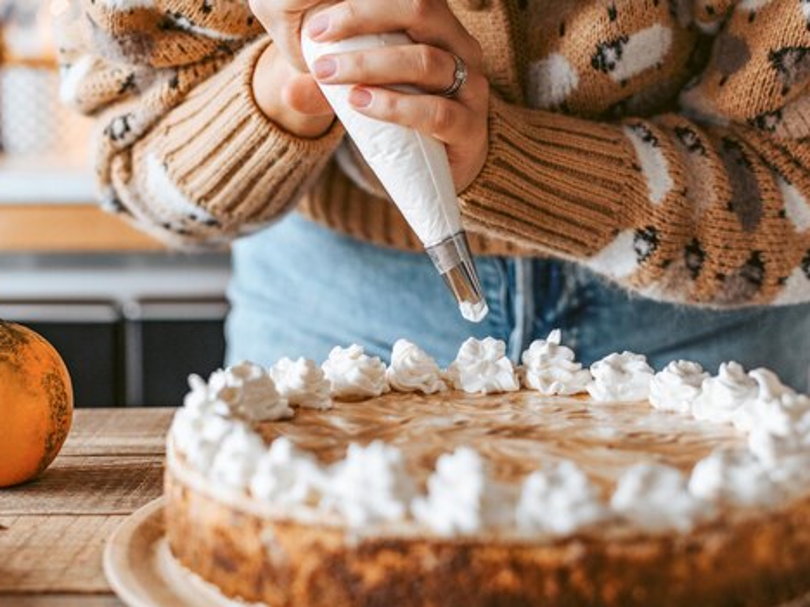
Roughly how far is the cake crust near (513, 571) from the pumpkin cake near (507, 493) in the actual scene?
2.8 centimetres
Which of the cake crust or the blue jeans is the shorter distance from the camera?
the cake crust
